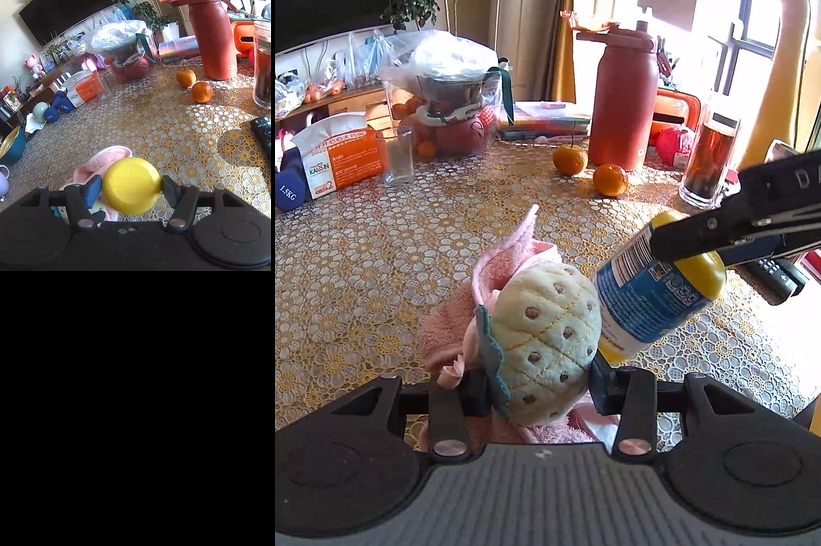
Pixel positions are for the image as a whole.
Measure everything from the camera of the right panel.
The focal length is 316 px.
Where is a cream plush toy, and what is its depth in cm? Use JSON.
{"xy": [546, 336], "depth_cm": 10.5}
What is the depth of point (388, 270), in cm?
27.6
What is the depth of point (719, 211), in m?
0.112
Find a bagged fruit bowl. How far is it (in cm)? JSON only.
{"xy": [450, 97], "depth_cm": 41.1}
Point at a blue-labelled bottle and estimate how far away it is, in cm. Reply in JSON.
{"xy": [648, 294], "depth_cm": 15.5}
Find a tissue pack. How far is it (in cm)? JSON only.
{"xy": [340, 155], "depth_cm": 35.8}
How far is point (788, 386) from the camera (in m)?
0.211
